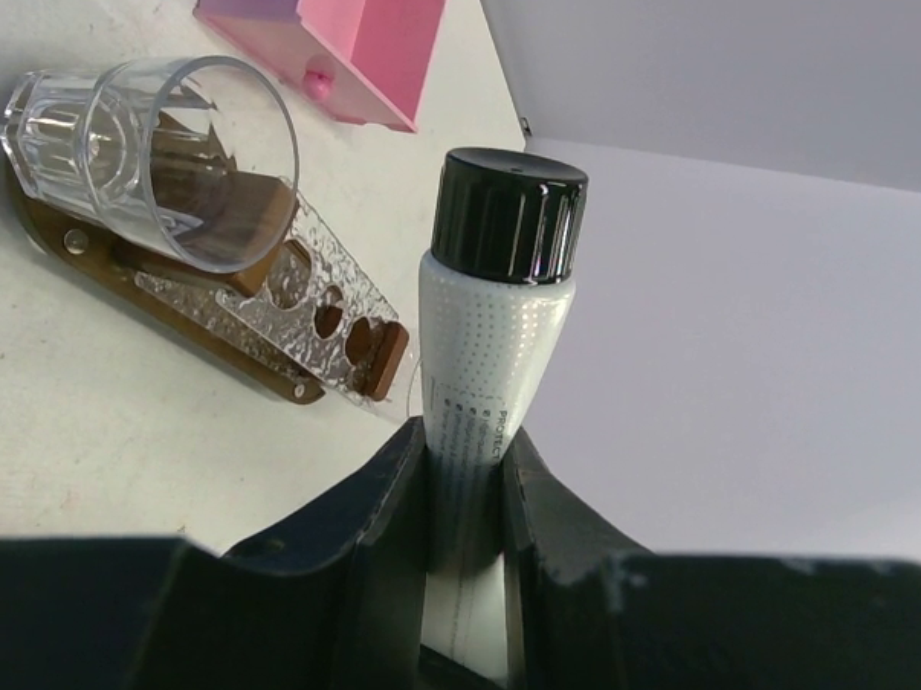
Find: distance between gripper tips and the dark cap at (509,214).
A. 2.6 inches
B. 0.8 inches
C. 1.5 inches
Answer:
A. 2.6 inches
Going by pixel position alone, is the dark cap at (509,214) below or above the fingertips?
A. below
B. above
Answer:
B. above
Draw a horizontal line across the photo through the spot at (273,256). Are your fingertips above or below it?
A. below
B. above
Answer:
A. below
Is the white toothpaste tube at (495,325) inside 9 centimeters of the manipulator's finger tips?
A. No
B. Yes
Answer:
B. Yes
